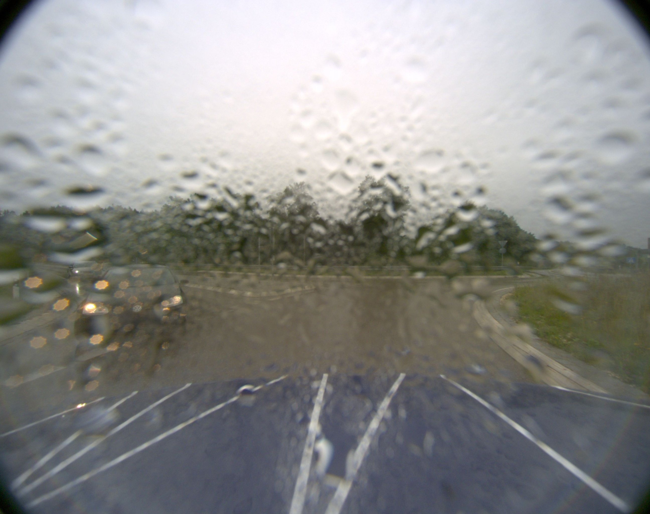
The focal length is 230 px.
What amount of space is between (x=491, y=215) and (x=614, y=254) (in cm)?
2974

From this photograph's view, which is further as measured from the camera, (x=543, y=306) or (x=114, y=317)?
(x=543, y=306)

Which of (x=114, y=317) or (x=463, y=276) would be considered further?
(x=463, y=276)

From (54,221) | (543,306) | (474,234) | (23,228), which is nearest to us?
(543,306)

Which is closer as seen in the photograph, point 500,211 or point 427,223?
point 427,223

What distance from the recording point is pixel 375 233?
27910 mm

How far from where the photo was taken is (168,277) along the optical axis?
5.93 m

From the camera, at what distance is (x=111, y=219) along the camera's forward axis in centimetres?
5230

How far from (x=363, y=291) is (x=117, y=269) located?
15380 mm

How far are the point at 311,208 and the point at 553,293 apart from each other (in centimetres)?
2925

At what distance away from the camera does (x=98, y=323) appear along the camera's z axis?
414 centimetres

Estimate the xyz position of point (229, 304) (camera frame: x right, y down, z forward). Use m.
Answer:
(-3.63, 1.68, 8.57)

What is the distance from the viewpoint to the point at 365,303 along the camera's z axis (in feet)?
27.9

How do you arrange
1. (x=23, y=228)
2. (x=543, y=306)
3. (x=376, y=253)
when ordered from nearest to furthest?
(x=543, y=306) < (x=376, y=253) < (x=23, y=228)

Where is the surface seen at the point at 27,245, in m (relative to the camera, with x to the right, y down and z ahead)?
(-101.22, -4.93, 77.44)

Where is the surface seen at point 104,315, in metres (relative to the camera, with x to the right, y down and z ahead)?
(-4.07, 1.02, 4.18)

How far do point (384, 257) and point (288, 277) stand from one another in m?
11.1

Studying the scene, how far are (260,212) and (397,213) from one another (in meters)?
24.7

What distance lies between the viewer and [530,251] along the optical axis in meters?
77.9

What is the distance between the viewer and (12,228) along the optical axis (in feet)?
252

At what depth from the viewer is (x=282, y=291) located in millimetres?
10255

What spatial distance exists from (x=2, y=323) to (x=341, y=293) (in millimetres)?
10206

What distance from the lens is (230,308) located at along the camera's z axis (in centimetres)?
776
